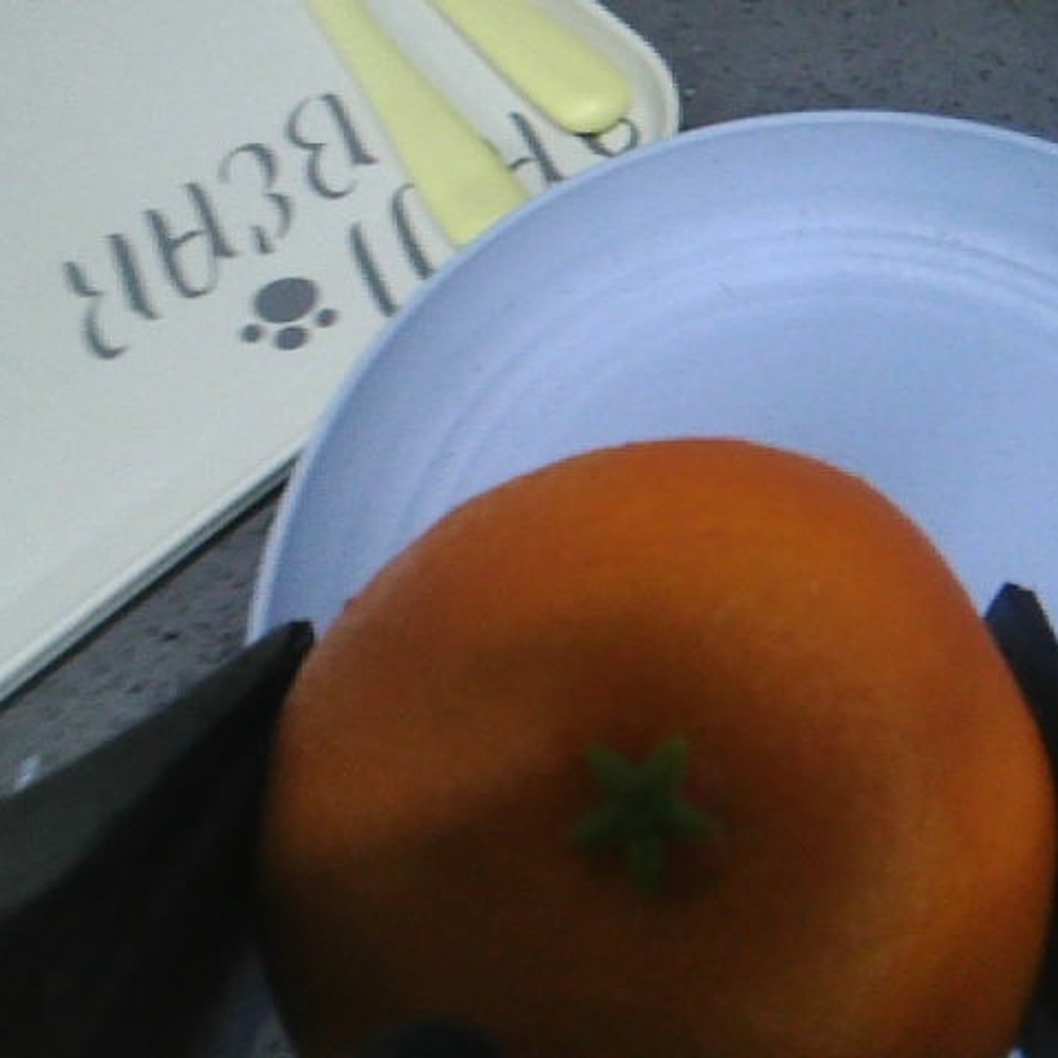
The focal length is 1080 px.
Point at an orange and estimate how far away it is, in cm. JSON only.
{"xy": [662, 765], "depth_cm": 7.8}
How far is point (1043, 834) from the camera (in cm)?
8.9
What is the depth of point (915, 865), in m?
0.08
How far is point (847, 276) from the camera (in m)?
0.25
